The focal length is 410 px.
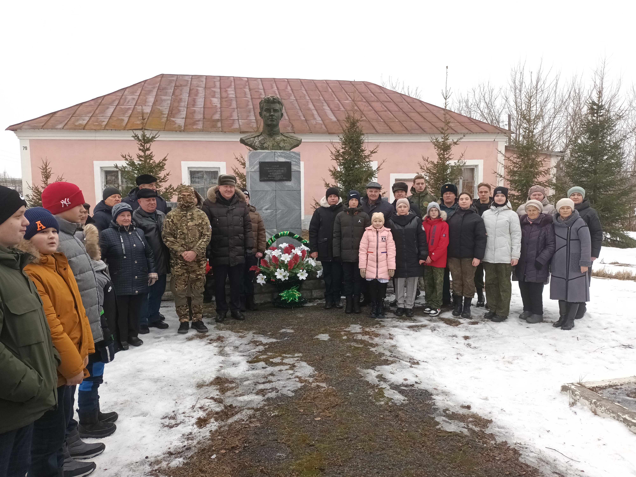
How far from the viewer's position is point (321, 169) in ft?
45.4

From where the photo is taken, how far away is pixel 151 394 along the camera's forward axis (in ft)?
11.6

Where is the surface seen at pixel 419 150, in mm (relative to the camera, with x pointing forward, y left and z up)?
(14281, -3530, 3056)

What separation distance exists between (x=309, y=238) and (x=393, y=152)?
350 inches

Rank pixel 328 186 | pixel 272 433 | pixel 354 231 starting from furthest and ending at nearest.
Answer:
pixel 328 186 > pixel 354 231 > pixel 272 433

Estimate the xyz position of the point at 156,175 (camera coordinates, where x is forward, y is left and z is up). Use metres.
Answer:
(9.48, 3.71, 1.45)

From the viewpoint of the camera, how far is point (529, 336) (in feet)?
16.3

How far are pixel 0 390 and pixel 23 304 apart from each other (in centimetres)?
34

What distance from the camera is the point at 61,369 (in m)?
2.10

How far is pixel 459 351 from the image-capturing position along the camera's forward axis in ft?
14.9

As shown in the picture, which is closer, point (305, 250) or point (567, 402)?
point (567, 402)

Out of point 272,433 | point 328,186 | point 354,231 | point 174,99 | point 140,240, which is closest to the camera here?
point 272,433

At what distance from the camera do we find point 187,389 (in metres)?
3.63

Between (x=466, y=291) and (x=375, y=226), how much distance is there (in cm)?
159

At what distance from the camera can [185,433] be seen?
2.96 metres

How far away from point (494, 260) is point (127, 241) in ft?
15.2

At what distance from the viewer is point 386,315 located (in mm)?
5918

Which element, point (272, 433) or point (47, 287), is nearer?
point (47, 287)

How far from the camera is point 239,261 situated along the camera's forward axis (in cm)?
548

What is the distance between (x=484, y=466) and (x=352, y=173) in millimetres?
7700

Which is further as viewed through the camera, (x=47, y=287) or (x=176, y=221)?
(x=176, y=221)

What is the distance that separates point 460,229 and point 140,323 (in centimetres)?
443

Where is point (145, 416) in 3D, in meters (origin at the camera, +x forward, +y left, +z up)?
(3.20, 1.34, -1.38)
